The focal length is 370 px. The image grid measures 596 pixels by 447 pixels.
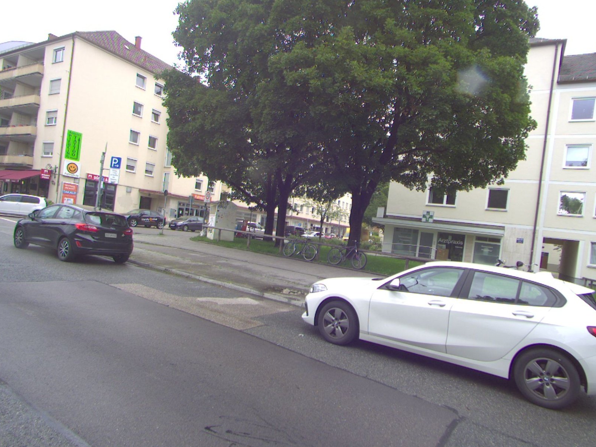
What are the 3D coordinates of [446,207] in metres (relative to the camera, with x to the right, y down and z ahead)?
(10.93, -1.12, 26.65)

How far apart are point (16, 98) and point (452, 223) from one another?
41583 millimetres

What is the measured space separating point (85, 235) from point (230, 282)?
392 centimetres

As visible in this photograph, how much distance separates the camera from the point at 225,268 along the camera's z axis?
11.7m

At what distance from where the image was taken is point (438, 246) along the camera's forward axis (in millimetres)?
26862

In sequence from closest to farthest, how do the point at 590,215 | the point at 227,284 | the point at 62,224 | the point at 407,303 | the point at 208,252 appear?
the point at 407,303
the point at 227,284
the point at 62,224
the point at 208,252
the point at 590,215

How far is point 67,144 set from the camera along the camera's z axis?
1291 inches

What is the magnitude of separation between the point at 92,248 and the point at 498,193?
2836 cm

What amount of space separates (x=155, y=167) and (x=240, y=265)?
1245 inches

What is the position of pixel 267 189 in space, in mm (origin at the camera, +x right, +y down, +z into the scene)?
(-2059, -2175, 25035)

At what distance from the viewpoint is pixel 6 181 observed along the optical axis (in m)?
32.7

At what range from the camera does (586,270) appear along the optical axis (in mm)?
21984

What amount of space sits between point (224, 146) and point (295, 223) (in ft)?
140

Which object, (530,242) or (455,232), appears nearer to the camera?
(530,242)

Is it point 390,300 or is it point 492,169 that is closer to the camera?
point 390,300

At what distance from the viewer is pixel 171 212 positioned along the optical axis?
40.1 meters

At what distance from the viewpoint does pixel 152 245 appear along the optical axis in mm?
15676

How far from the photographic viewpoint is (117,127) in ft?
119

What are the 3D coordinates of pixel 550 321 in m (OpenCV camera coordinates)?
(2.88, 1.07, 4.03)

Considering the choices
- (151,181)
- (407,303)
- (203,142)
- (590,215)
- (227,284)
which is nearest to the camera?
(407,303)

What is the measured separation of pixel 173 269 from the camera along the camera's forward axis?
34.2 feet

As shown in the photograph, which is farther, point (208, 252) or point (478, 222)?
point (478, 222)

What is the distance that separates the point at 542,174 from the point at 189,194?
3376 centimetres
